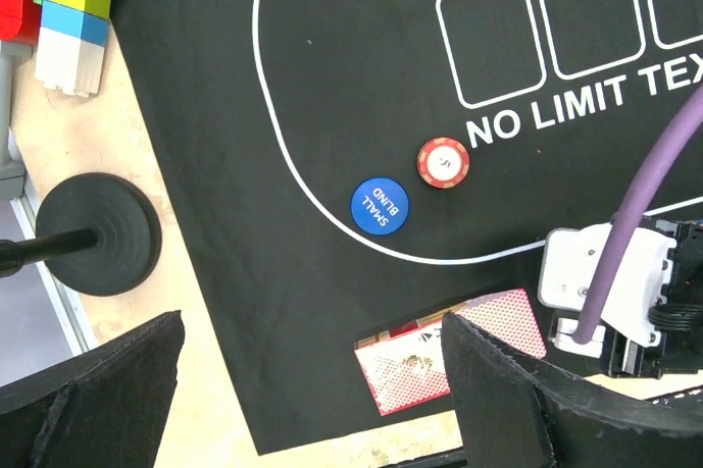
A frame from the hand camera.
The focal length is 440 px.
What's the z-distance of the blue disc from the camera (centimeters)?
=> 37.2 centimeters
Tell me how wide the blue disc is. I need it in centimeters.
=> 4.8 centimeters
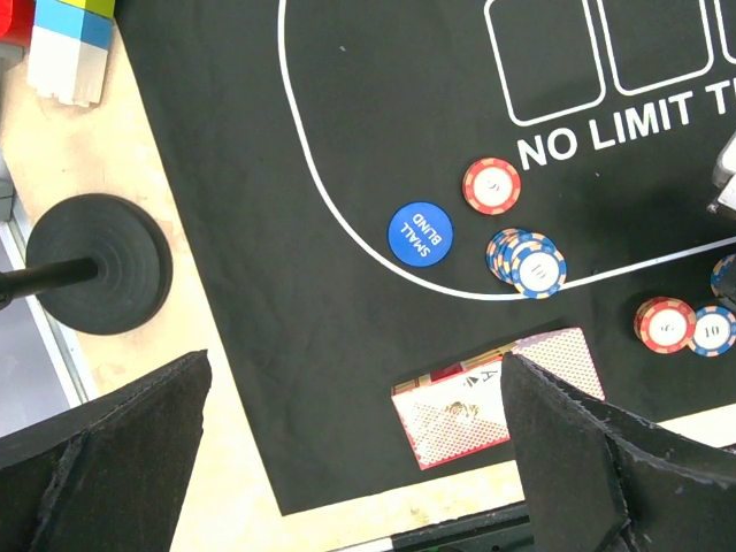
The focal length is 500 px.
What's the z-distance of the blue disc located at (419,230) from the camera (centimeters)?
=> 37.3 centimeters
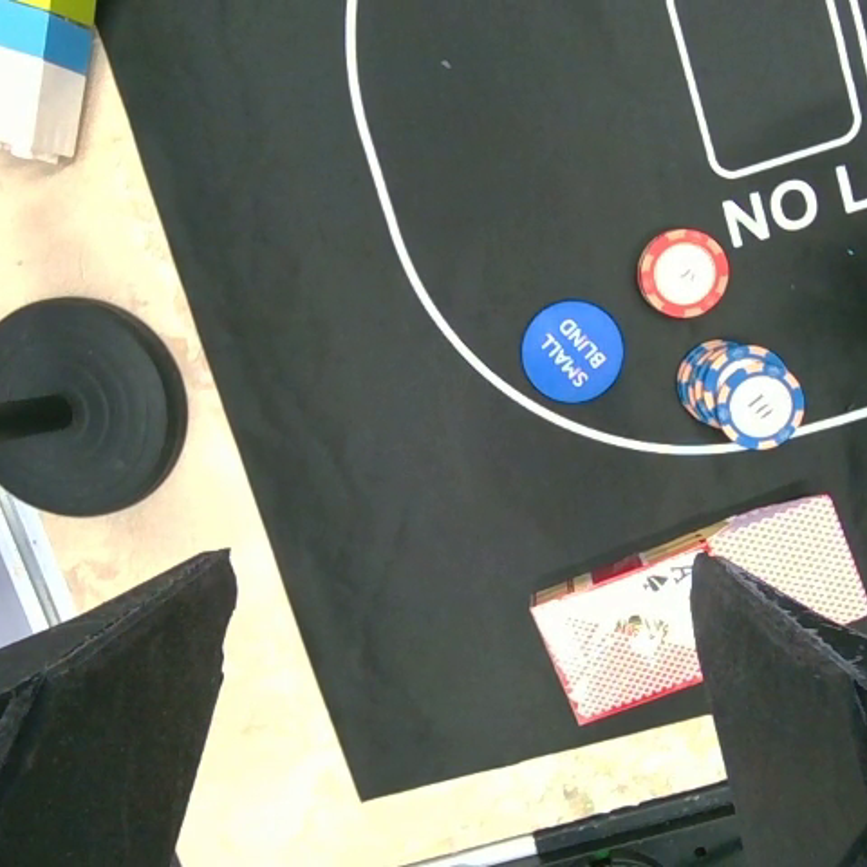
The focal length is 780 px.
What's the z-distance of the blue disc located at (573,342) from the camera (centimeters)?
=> 37.3 centimeters
